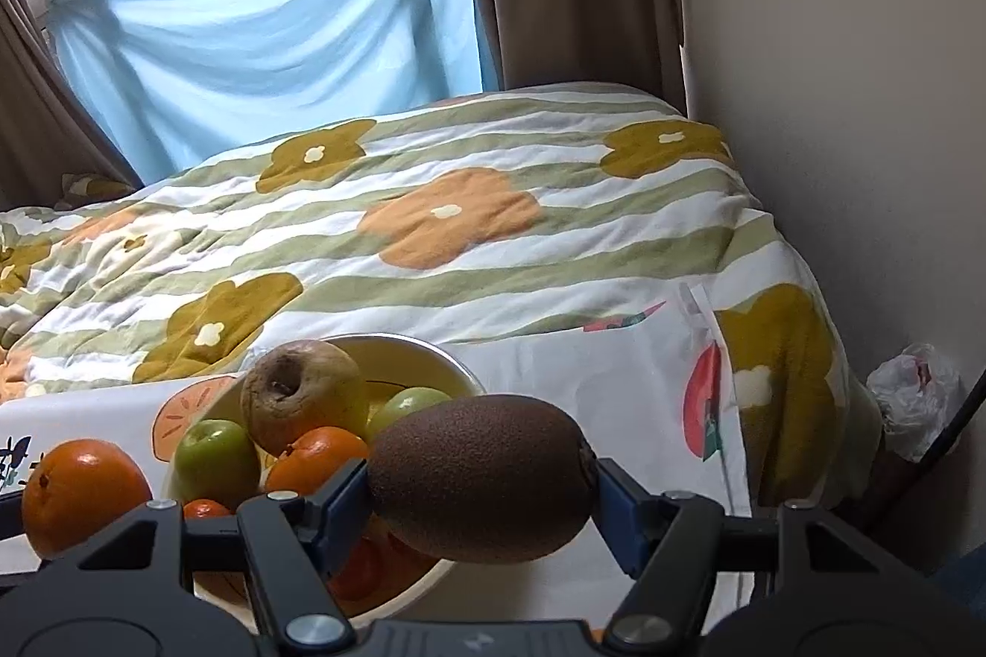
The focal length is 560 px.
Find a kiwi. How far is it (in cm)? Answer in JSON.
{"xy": [496, 476], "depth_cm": 11.8}
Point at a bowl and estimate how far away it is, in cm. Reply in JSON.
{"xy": [393, 361], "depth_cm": 34.7}
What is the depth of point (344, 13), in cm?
133.9
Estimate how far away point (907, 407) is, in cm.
54.4
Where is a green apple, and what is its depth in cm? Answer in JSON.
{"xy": [215, 462], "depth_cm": 27.4}
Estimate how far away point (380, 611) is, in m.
0.215
